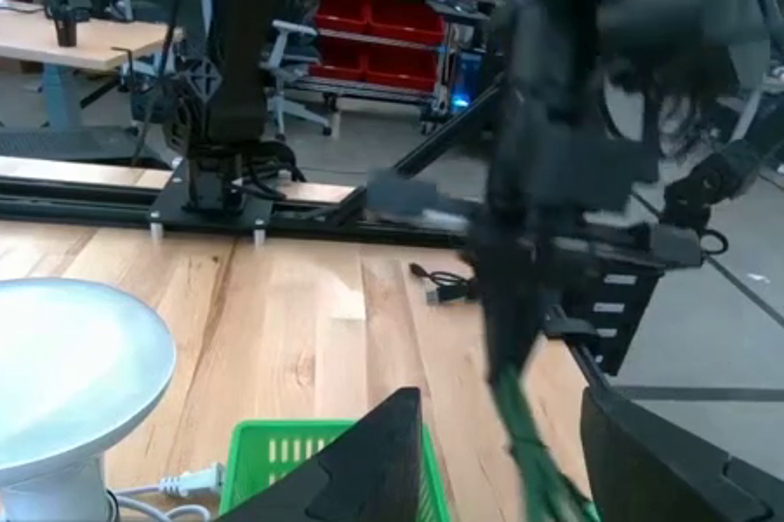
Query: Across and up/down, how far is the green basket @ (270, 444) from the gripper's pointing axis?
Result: 120 millimeters left, then 129 millimeters down
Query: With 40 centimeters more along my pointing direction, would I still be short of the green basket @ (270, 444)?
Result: no
